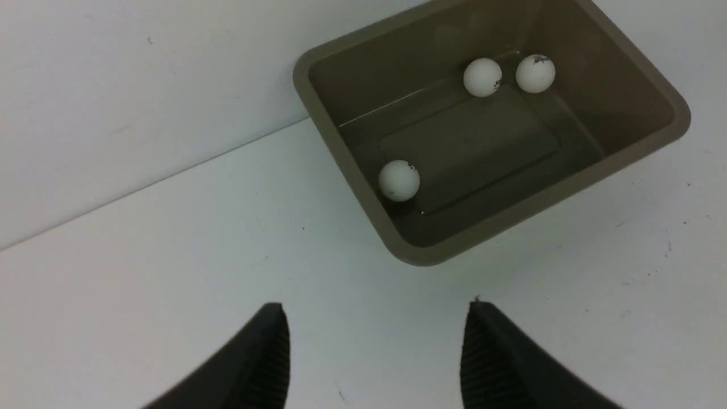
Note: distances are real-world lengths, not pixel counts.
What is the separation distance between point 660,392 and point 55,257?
53.9 centimetres

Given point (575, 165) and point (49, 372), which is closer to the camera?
point (49, 372)

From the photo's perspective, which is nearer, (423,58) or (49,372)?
(49,372)

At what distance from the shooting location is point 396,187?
472mm

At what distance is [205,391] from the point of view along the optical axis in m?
0.079

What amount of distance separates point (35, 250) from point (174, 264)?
12.6 centimetres

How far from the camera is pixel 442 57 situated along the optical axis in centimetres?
52.3

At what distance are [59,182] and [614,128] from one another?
0.506 meters

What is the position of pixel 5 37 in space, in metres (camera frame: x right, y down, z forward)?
(-0.213, -0.103, 0.304)

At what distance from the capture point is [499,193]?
508 mm

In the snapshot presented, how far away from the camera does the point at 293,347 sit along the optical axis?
0.437 m

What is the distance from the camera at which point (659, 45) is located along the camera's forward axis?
1.985ft

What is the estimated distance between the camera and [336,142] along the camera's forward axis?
1.355 ft

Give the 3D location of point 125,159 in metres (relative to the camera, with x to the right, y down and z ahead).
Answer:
(-0.210, -0.045, 0.450)

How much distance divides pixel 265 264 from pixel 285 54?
0.616 feet

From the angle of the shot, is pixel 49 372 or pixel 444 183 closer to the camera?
pixel 49 372

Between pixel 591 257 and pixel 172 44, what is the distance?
0.404 metres

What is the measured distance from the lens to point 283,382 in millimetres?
108

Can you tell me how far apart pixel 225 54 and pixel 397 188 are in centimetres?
18.6

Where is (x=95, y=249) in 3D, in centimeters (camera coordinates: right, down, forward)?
(-24.6, 3.5, 46.9)

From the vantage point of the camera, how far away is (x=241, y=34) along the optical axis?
1.319 feet
